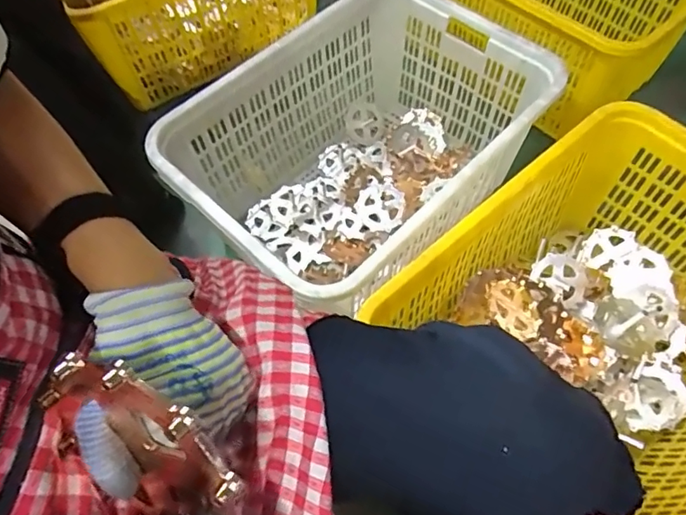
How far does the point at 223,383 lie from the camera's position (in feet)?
0.966

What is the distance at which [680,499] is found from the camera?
788 millimetres

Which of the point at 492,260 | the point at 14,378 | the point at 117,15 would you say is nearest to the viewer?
the point at 14,378

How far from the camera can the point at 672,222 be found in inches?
42.22

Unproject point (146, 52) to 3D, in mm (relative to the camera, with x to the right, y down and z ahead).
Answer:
(-578, -603, 1481)

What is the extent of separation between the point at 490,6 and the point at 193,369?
136.4 centimetres

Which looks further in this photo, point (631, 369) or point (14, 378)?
point (631, 369)

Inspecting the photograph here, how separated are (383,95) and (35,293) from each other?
4.450 ft

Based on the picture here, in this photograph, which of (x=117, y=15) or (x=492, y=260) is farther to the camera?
(x=117, y=15)

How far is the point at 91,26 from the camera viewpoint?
1.319m

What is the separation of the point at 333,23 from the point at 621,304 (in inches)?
37.73

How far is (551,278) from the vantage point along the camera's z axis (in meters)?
1.060

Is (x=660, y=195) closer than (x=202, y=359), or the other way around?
(x=202, y=359)

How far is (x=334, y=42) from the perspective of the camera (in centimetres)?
130.4

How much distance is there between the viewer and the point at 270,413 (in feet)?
1.033

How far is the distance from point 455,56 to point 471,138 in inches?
8.91

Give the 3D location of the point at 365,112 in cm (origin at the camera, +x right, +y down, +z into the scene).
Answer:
(6.7, -43.1, 147.8)

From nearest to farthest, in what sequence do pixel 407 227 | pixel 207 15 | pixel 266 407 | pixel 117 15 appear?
pixel 266 407 < pixel 407 227 < pixel 117 15 < pixel 207 15

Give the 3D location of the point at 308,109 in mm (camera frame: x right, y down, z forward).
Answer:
(-94, -401, 1355)

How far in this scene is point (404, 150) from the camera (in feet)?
4.434

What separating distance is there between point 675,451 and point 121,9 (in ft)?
5.391

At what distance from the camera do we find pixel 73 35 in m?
1.208

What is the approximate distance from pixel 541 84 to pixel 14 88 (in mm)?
1075
